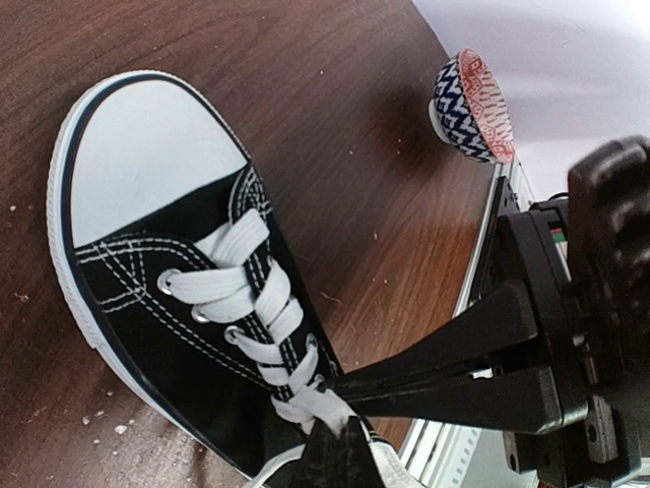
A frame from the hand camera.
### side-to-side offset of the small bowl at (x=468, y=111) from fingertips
right by 10.4 cm

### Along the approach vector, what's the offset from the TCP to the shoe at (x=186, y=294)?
about 2.5 cm

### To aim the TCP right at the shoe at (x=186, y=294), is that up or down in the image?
up

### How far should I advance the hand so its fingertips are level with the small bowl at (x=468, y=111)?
about 20.5 cm

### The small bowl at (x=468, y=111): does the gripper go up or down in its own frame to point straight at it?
up

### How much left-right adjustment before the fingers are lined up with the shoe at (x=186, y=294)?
left by 4.9 cm

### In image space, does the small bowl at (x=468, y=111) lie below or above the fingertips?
above

